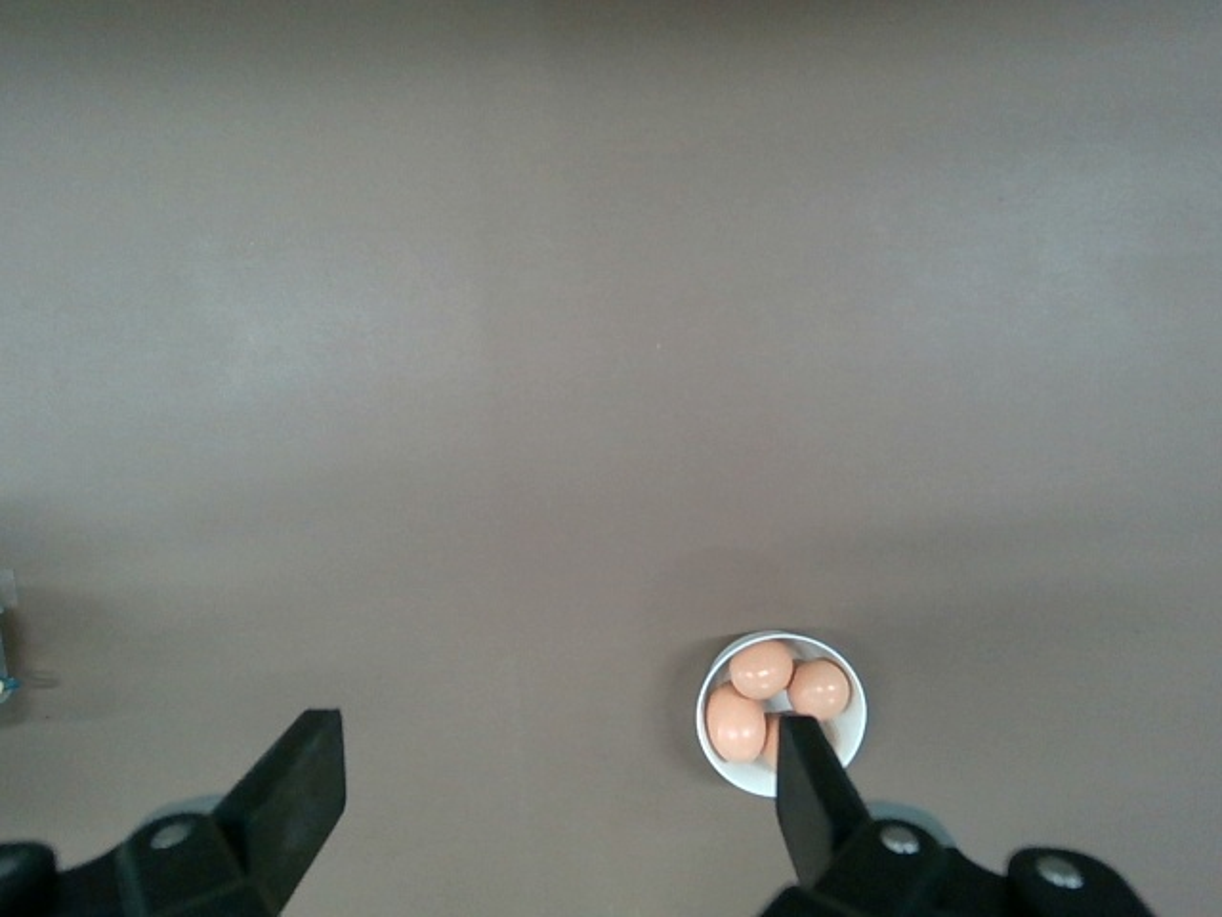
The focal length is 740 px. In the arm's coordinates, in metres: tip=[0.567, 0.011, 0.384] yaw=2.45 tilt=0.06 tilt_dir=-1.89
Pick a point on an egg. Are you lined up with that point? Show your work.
Egg: pixel (760, 669)
Where the gripper would land: (607, 509)
Offset right in the image ≈ 0.106 m
Offset up in the image ≈ -0.106 m
Image right, in the arm's axes = (cos(yaw), sin(yaw)) = (cos(2.45), sin(2.45)) = (-0.770, 0.638)
Image up, in the arm's axes = (-sin(yaw), cos(yaw)) = (-0.638, -0.770)
Move = offset right × image right + offset up × image up = 0.106 × (-0.770, 0.638) + (-0.106) × (-0.638, -0.770) = (-0.014, 0.149) m
New position = tip + move = (0.567, 0.011) + (-0.014, 0.149) = (0.553, 0.160) m
Distance to move = √((-0.014)² + 0.149²) = 0.150 m
Lined up (within 0.02 m)? 0.150 ≥ 0.02, so no
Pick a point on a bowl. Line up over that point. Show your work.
Bowl: pixel (846, 730)
Where the gripper would land: (607, 509)
Offset right in the image ≈ 0.167 m
Offset up in the image ≈ -0.154 m
Image right, in the arm's axes = (cos(yaw), sin(yaw)) = (cos(2.45), sin(2.45)) = (-0.770, 0.638)
Image up, in the arm's axes = (-sin(yaw), cos(yaw)) = (-0.638, -0.770)
Move = offset right × image right + offset up × image up = 0.167 × (-0.770, 0.638) + (-0.154) × (-0.638, -0.770) = (-0.030, 0.225) m
New position = tip + move = (0.567, 0.011) + (-0.030, 0.225) = (0.537, 0.236) m
Distance to move = √((-0.030)² + 0.225²) = 0.227 m
Lined up to begin with (within 0.02 m)? 0.227 ≥ 0.02, so no
